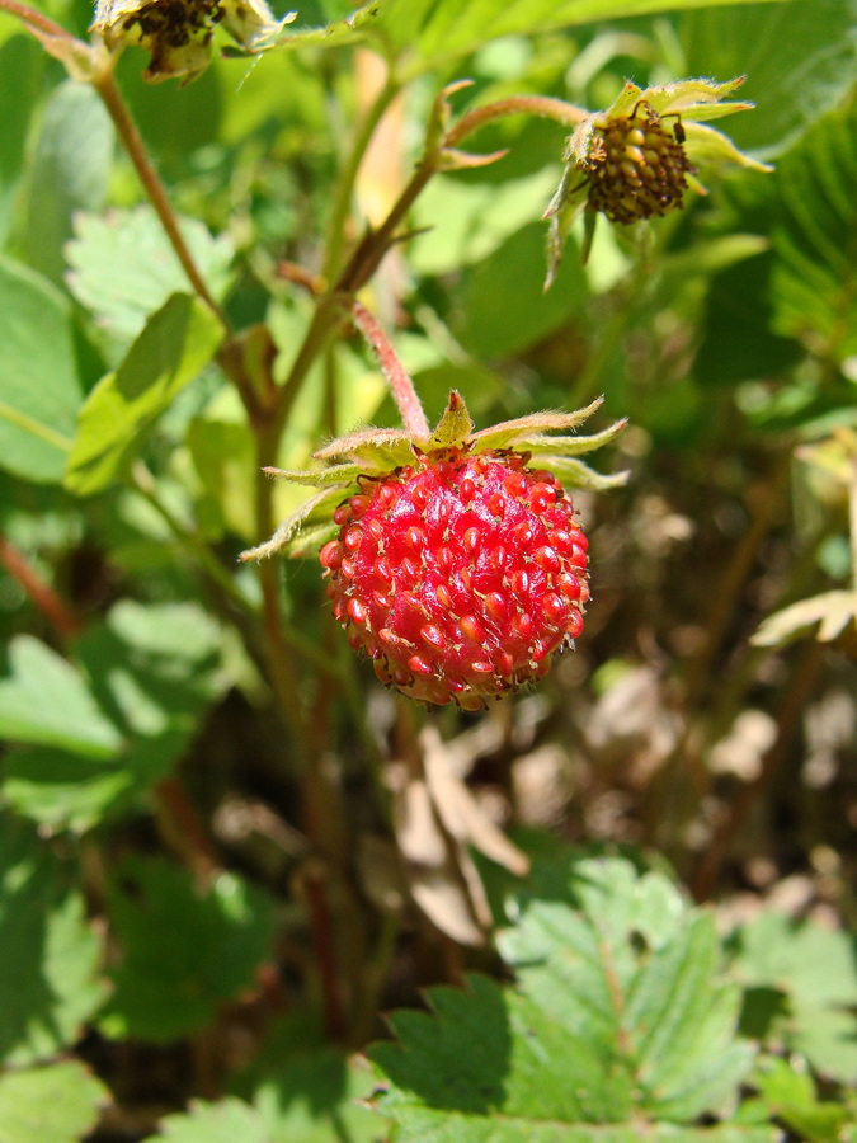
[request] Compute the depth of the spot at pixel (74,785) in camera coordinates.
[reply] 4.3 inches
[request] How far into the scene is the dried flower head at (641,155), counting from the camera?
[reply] 3.1 inches
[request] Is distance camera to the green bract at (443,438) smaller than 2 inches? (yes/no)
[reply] No
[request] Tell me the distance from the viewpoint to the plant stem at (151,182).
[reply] 3.3 inches
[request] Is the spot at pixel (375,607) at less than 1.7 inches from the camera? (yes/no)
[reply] No
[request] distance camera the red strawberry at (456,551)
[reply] 3.0 inches
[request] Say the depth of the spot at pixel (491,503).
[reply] 3.0 inches
